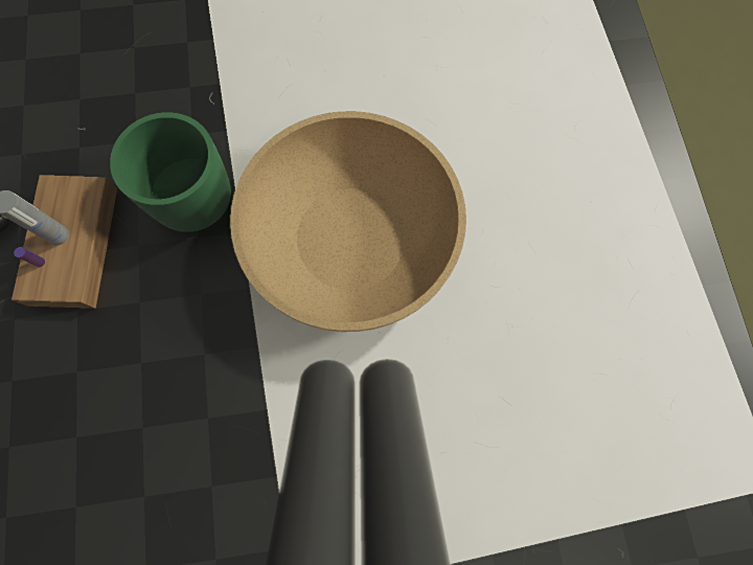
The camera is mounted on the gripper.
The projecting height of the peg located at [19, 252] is 1.8 centimeters.
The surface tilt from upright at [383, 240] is 90°.
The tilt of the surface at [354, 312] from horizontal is 43°.
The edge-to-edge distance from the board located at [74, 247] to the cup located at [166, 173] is 2.0 centimeters.
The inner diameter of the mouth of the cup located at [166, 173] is 5.0 centimeters.
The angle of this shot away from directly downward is 15°.
